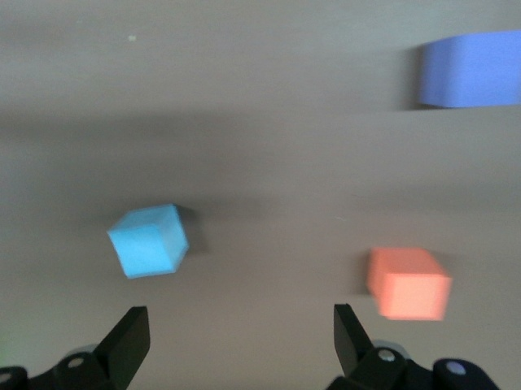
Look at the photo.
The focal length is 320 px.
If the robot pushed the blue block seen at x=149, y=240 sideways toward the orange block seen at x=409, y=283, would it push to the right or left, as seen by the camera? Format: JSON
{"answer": "right"}
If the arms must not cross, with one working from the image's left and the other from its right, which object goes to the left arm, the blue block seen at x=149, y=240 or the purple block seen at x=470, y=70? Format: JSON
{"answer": "the blue block"}
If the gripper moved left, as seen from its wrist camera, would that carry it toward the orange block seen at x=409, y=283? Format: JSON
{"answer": "no"}
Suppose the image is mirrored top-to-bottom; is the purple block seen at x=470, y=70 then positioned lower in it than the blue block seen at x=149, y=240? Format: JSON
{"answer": "yes"}
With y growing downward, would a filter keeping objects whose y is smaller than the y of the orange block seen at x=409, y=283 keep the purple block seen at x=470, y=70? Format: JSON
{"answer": "yes"}
